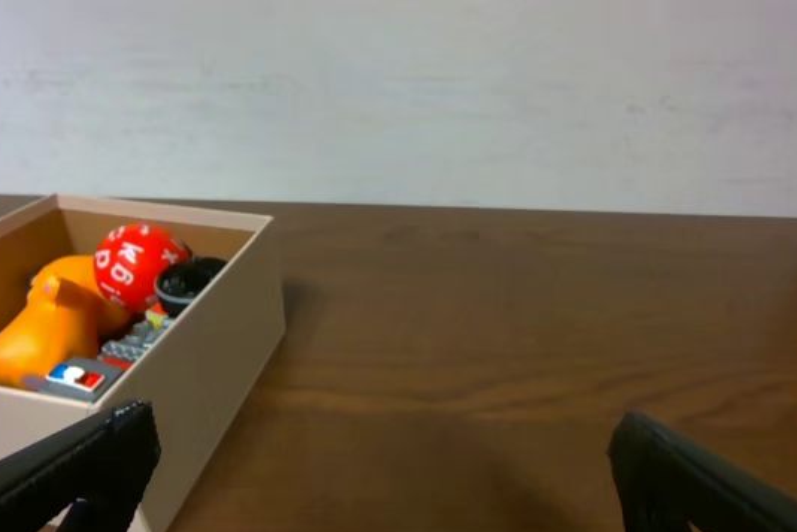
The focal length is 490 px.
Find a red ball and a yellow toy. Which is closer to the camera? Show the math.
Red ball: at (139, 248), depth ≈ 31.9 cm
Yellow toy: at (49, 335), depth ≈ 28.3 cm
Compare the depths: 28.3 < 31.9
Closer to the camera: yellow toy
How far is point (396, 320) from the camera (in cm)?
41.2
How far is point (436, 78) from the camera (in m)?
0.548
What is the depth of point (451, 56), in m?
0.534
